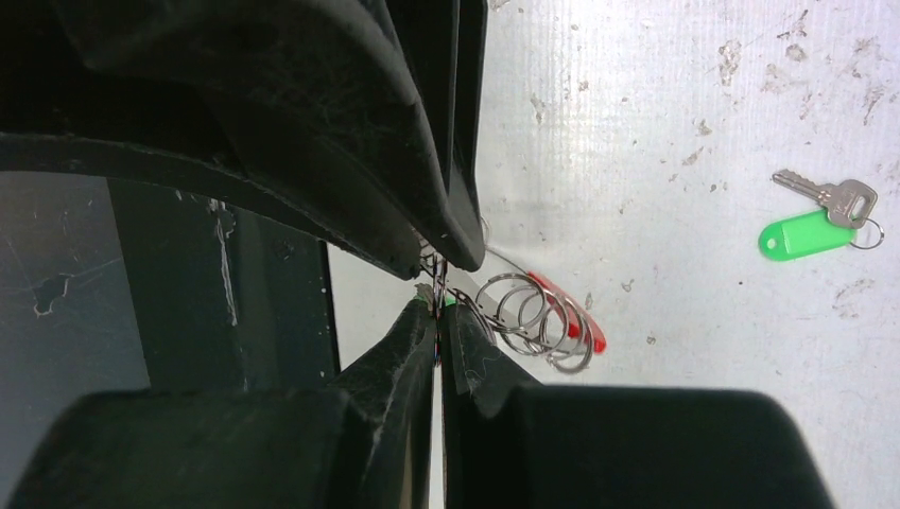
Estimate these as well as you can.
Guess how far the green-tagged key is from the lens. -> 250 millimetres
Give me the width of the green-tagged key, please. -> 22 millimetres
